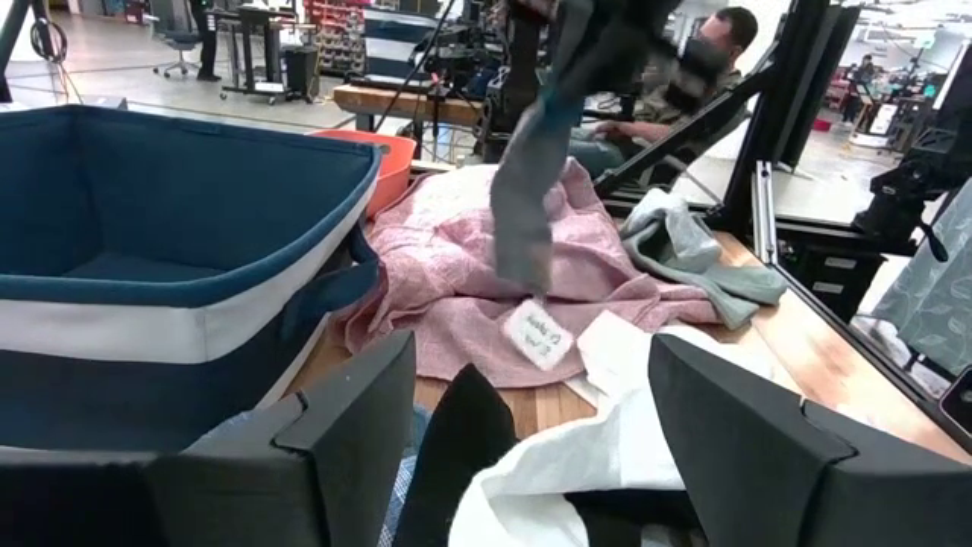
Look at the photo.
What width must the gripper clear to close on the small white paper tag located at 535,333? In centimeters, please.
5.5
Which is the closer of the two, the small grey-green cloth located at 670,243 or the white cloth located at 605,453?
white cloth
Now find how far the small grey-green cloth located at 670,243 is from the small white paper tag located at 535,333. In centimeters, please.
24.4
